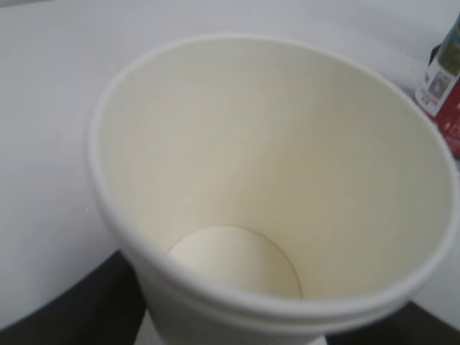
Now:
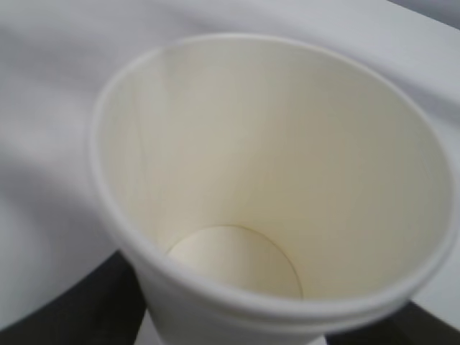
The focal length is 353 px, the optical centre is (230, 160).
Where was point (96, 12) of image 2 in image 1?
[286, 21]
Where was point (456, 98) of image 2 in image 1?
out of view
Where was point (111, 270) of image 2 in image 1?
on the gripper
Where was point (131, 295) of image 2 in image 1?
on the gripper
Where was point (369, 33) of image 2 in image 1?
out of view
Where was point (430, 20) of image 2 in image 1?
out of view
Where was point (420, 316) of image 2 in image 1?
on the gripper
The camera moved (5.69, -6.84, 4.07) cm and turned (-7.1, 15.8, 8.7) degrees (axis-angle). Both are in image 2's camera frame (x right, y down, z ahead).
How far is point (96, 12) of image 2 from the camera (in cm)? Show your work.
In image 1: (286, 21)
Lens distortion: small
Corrected for the turn = (286, 21) rotated by (7.1, -15.8, -8.7) degrees = (162, -33)
Disparity in x = 162 - 96 = 66 px
Pixels from centre = 162 - 230 = -68 px
Depth = (focal length * move right - pixels from centre * move ahead) / disparity = (353 * 5.69 - (-68) * 4.07) / 66 = (2008.57 - (-276.76)) / 66 = 2285.33 / 66 = 34.6 cm
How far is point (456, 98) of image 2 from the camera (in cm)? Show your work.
In image 1: out of view, so can't triangulate
Estimated depth: about 38.9 cm
